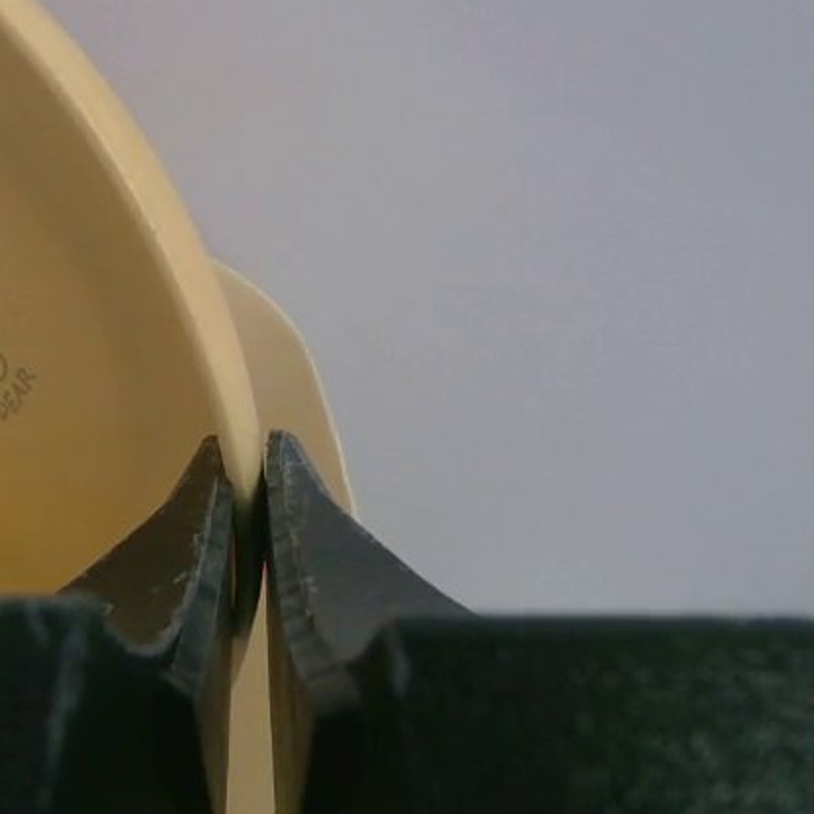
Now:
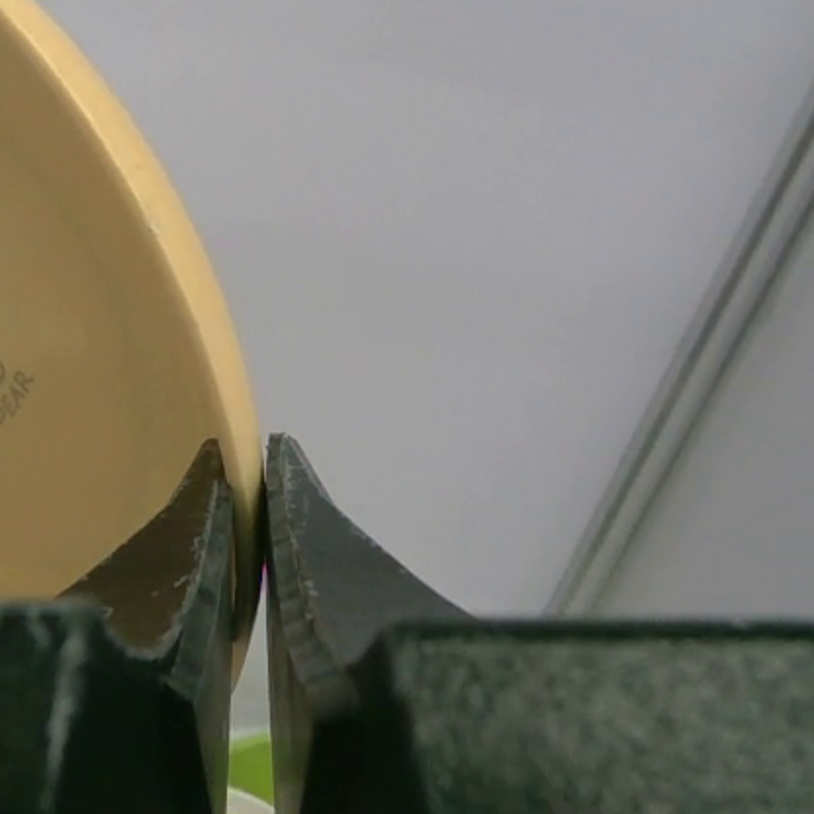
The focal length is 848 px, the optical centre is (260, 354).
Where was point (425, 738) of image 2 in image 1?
on the gripper
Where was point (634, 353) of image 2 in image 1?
out of view
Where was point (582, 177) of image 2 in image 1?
out of view
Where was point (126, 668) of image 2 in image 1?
on the gripper
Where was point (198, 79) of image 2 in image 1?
out of view
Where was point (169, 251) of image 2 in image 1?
moved
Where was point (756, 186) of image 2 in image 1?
out of view
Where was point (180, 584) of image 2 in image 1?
on the gripper
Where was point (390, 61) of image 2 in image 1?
out of view
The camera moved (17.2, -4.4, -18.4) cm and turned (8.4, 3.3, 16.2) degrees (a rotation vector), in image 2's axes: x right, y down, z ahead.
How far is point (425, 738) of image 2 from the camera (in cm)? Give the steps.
In image 1: it moves with the camera, so can't triangulate
Depth by eye ≈ 3.1 cm
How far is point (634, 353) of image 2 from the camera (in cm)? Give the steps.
In image 1: out of view, so can't triangulate
Depth by eye ≈ 63.4 cm
